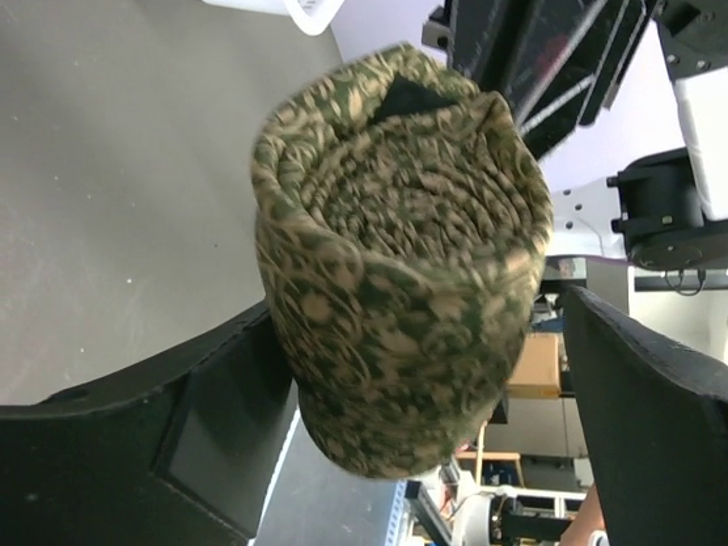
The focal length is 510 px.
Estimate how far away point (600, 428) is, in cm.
10.9
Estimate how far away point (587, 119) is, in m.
0.191
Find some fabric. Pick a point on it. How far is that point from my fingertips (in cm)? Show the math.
Where the fingertips would meet: at (429, 298), depth ~ 14.9 cm
Fabric: at (406, 208), depth ~ 10.9 cm
Forward = object depth - fingertip depth = 10.9 - 14.9 = -4.0 cm
Right of the fingertips ~ -0.5 cm
Down from the fingertips ~ -2.4 cm
Straight-line distance = sqrt(forward**2 + right**2 + down**2) = sqrt((-4.0)**2 + (-0.5)**2 + (-2.4)**2) = 4.7 cm
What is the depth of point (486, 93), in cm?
13.1
